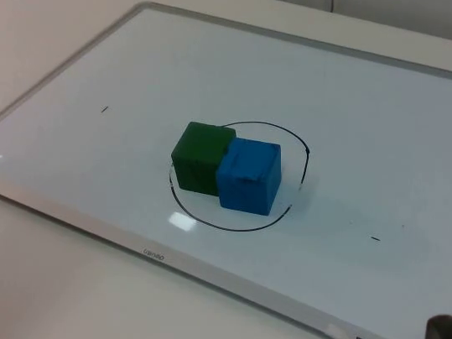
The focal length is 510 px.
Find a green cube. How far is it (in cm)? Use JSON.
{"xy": [199, 152], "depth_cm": 47.7}
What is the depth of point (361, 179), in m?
0.513
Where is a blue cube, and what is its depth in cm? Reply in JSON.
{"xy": [249, 174], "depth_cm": 45.3}
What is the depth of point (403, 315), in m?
0.413
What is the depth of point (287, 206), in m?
0.495
